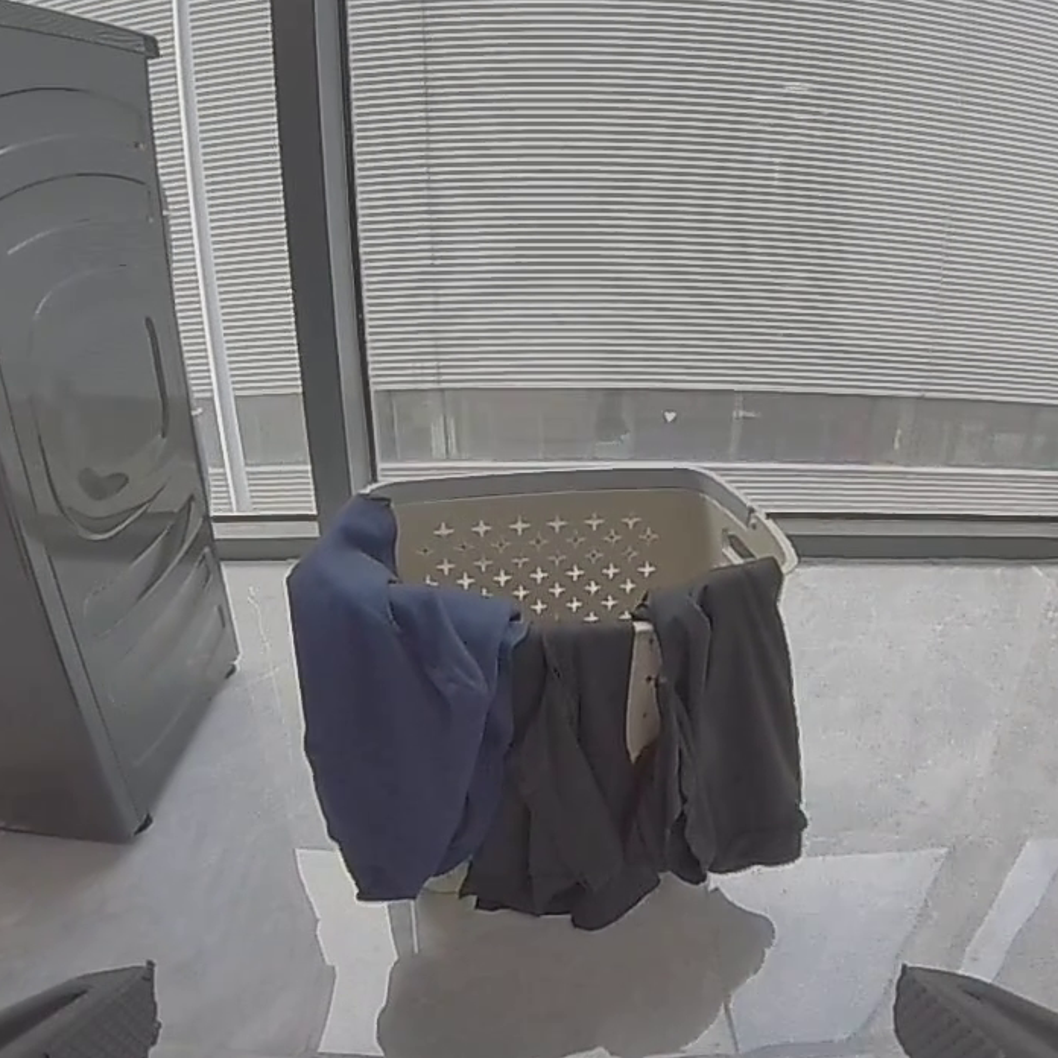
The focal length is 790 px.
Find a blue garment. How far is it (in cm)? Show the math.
Pixel: (406, 674)
Edges: (303, 706), (510, 683)
Span in pixels = sqrt((510 - 303)^2 + (706 - 683)^2) = 208 px
Actual span ≈ 15.6 cm
Distance from the camera = focal length * actual span / span in pixels = 790 * 15.6 / 208 = 59.2 cm
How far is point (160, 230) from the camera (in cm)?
82.5
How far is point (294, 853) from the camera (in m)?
0.807
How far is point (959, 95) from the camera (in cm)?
107.1
